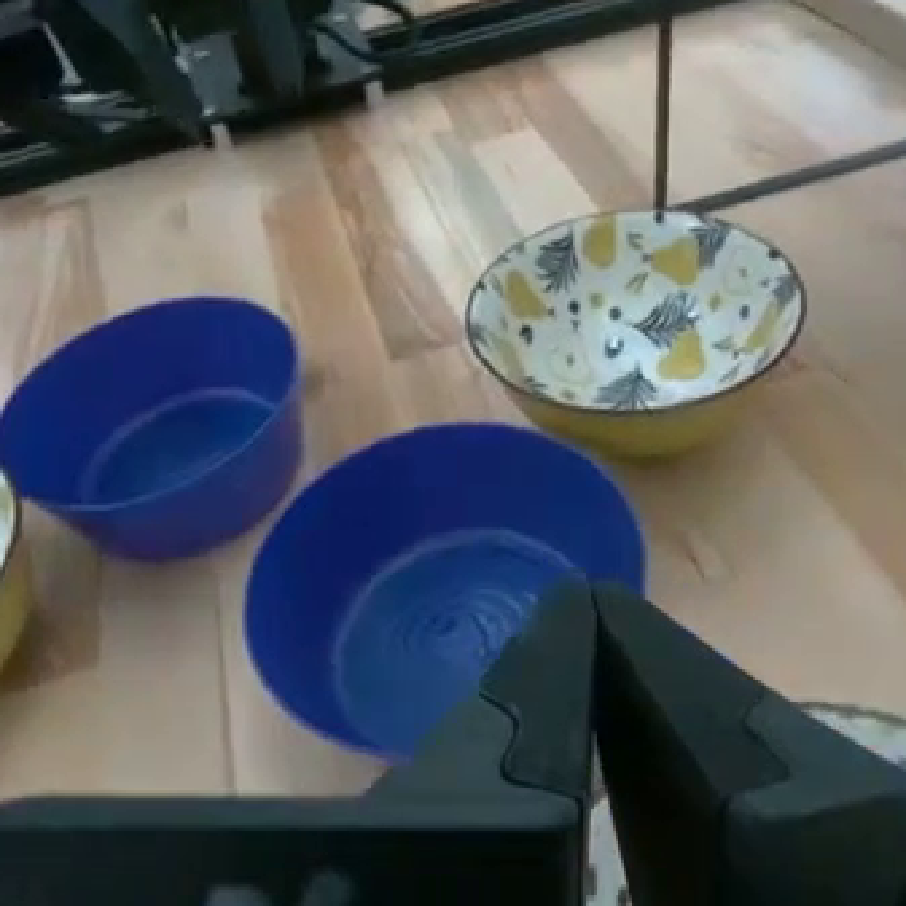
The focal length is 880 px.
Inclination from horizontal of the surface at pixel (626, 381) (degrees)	10
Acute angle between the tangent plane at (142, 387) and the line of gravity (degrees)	18
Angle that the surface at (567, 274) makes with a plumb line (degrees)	23
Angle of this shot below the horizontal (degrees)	44
